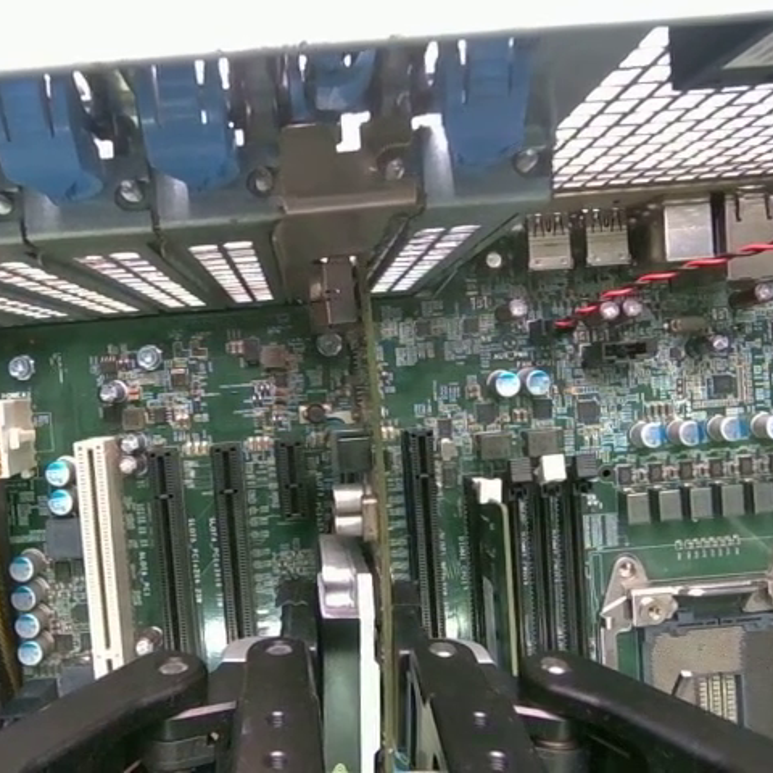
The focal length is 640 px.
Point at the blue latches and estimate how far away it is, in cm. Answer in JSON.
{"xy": [179, 119], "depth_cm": 8.3}
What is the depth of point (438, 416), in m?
0.208
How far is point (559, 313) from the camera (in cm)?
20.8
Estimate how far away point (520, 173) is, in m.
0.099
